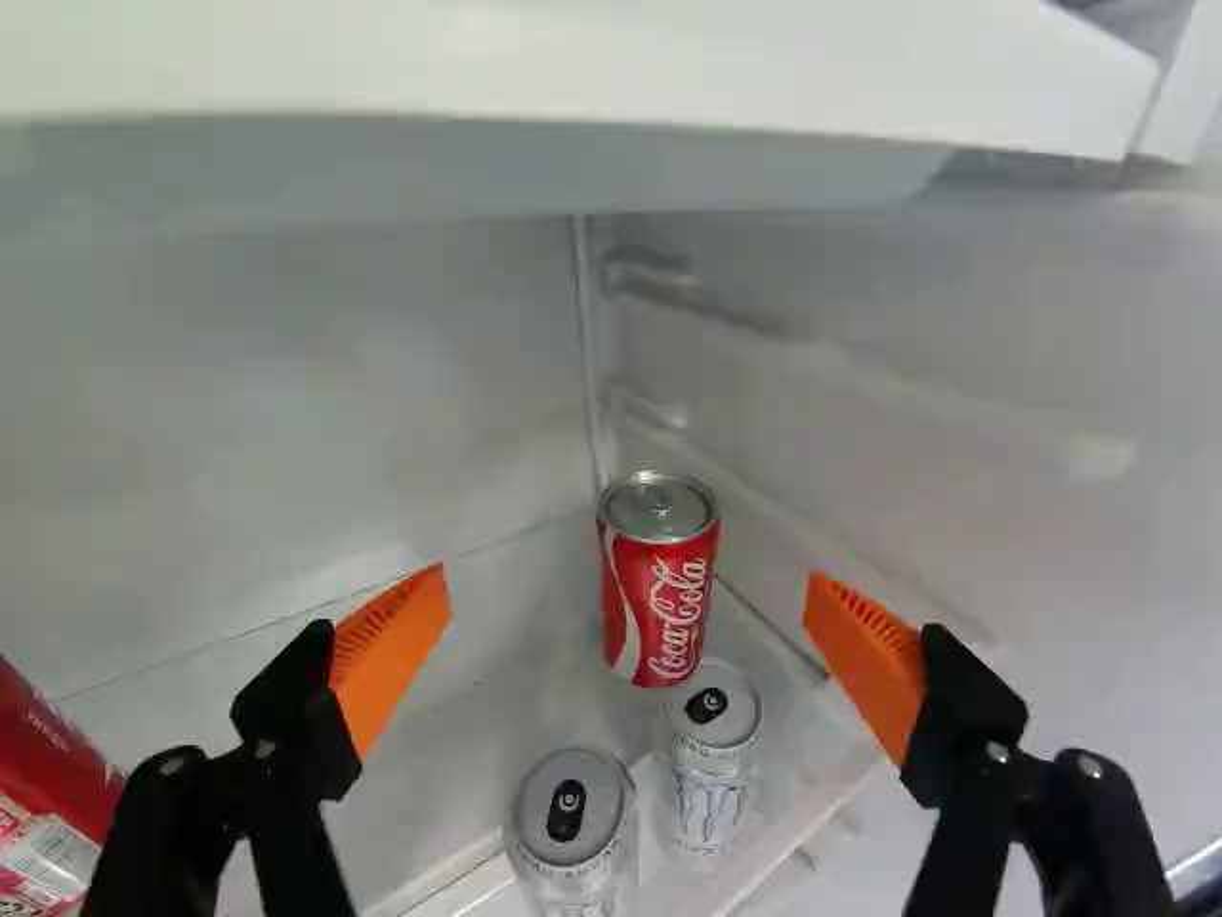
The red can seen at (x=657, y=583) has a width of 51 millimetres.
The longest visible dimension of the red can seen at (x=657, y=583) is 111 millimetres.
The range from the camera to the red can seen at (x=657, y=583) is 197 millimetres.
